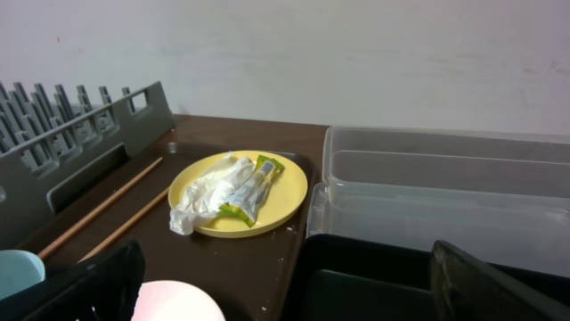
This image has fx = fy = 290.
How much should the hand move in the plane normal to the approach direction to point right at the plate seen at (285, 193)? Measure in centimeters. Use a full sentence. To center the plate seen at (285, 193) on the tool axis, the gripper moves 0.2 centimeters right and 13.2 centimeters down.
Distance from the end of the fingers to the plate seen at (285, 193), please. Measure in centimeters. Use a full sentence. Measured from the fingertips, the plate seen at (285, 193) is 29.6 centimeters away.
